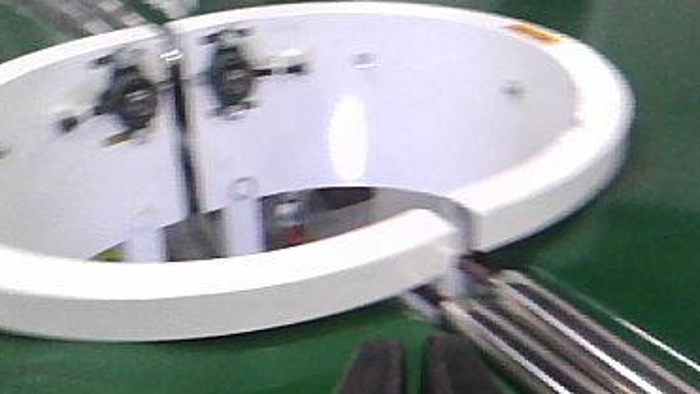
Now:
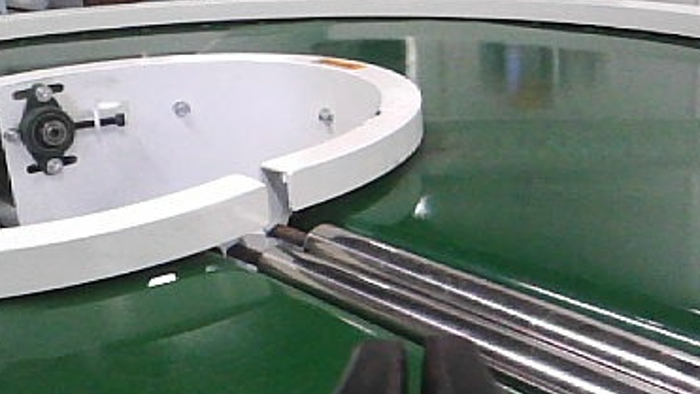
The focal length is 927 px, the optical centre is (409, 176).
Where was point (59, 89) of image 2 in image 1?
[245, 34]
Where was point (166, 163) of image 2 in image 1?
[344, 113]
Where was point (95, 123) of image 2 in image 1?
[277, 71]
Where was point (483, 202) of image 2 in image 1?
[687, 259]
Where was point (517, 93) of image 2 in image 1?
out of view
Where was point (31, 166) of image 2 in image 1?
[214, 109]
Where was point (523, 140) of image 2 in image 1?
out of view
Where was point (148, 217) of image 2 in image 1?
[329, 263]
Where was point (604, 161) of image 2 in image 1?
out of view
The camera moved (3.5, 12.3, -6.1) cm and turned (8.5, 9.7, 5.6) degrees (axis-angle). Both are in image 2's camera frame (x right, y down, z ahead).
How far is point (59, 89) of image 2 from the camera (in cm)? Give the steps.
Match in image 1: (245, 34)
Lens distortion: small
With the camera's turn undone = (245, 34) rotated by (-8.5, -9.7, -5.6) degrees = (72, 194)
Disparity in y = 194 - 89 = 105 px
Pixels from centre = 194 - 176 = 18 px
Depth = (focal length * move down - pixels from centre * move ahead) / disparity = (927 * 12.3 - 18 * (-6.1)) / 105 = (11402.1 - (-109.8)) / 105 = 11511.9 / 105 = 109.6 cm
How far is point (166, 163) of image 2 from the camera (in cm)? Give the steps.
Match in image 1: (344, 113)
Lens distortion: small
With the camera's turn undone = (344, 113) rotated by (-8.5, -9.7, -5.6) degrees = (183, 266)
Disparity in y = 266 - 163 = 103 px
Pixels from centre = 266 - 176 = 90 px
Depth = (focal length * move down - pixels from centre * move ahead) / disparity = (927 * 12.3 - 90 * (-6.1)) / 103 = (11402.1 - (-549)) / 103 = 11951.1 / 103 = 116.0 cm
